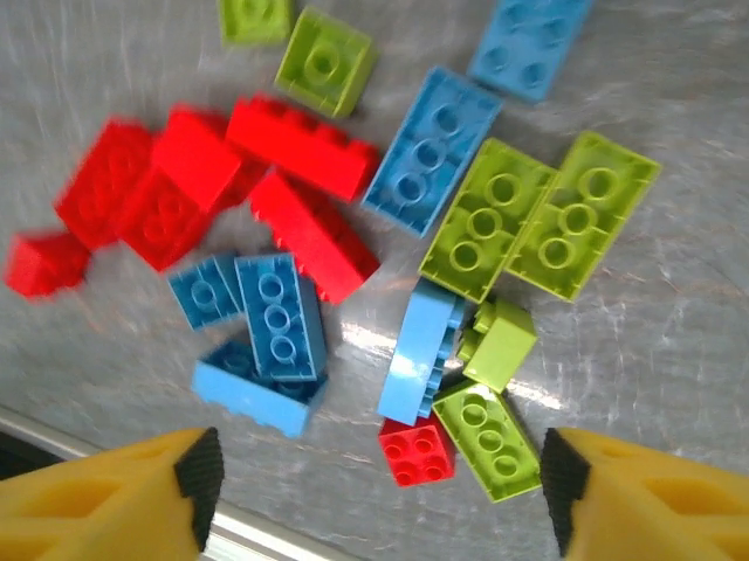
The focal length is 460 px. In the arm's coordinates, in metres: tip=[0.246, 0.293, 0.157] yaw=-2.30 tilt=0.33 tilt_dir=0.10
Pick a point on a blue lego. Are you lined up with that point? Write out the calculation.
Blue lego: at (529, 35)
Spot straight below the gripper: (443, 302)
Error right in the picture ≈ 0.029 m
Error up in the picture ≈ 0.107 m
Picture right, in the arm's axes = (cos(yaw), sin(yaw)) = (cos(-2.30), sin(-2.30)) = (-0.666, -0.746)
Picture up, in the arm's axes = (-sin(yaw), cos(yaw)) = (0.746, -0.666)
Move = error right × picture right + error up × picture up = 0.029 × (-0.666, -0.746) + 0.107 × (0.746, -0.666) = (0.061, -0.093) m
Target = tip + move = (0.246, 0.293) + (0.061, -0.093) = (0.307, 0.200) m
Distance to move = √(0.061² + (-0.093)²) = 0.111 m
Lined up (within 0.02 m)? 0.111 ≥ 0.02, so no
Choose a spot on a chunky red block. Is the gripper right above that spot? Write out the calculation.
Chunky red block: at (419, 450)
Spot straight below the gripper: (443, 302)
Error right in the picture ≈ -0.011 m
Error up in the picture ≈ -0.081 m
Picture right, in the arm's axes = (cos(yaw), sin(yaw)) = (cos(-2.30), sin(-2.30)) = (-0.666, -0.746)
Picture up, in the arm's axes = (-sin(yaw), cos(yaw)) = (0.746, -0.666)
Move = error right × picture right + error up × picture up = -0.011 × (-0.666, -0.746) + (-0.081) × (0.746, -0.666) = (-0.053, 0.062) m
Target = tip + move = (0.246, 0.293) + (-0.053, 0.062) = (0.193, 0.355) m
Distance to move = √((-0.053)² + 0.062²) = 0.082 m
Lined up (within 0.02 m)? 0.082 ≥ 0.02, so no
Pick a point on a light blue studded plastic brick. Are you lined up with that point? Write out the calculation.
Light blue studded plastic brick: at (282, 306)
Spot straight below the gripper: (443, 302)
Error right in the picture ≈ -0.080 m
Error up in the picture ≈ -0.010 m
Picture right, in the arm's axes = (cos(yaw), sin(yaw)) = (cos(-2.30), sin(-2.30)) = (-0.666, -0.746)
Picture up, in the arm's axes = (-sin(yaw), cos(yaw)) = (0.746, -0.666)
Move = error right × picture right + error up × picture up = -0.080 × (-0.666, -0.746) + (-0.010) × (0.746, -0.666) = (0.046, 0.066) m
Target = tip + move = (0.246, 0.293) + (0.046, 0.066) = (0.292, 0.359) m
Distance to move = √(0.046² + 0.066²) = 0.080 m
Lined up (within 0.02 m)? 0.080 ≥ 0.02, so no
